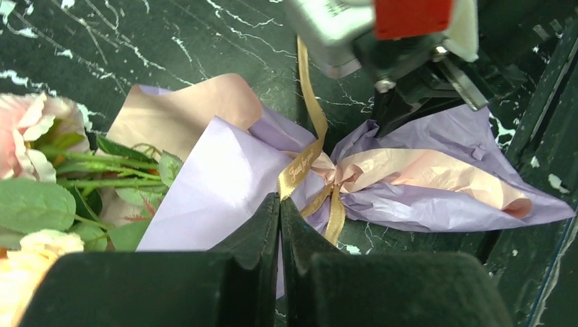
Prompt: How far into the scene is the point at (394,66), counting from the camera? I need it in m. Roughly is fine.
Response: 0.10 m

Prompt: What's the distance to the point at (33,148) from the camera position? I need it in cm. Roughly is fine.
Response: 18 cm

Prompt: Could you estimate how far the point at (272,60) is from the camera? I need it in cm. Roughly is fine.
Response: 27 cm

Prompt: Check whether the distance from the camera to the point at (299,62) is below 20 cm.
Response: No

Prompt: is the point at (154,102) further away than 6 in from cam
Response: Yes

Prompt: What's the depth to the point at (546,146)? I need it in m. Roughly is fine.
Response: 0.31 m

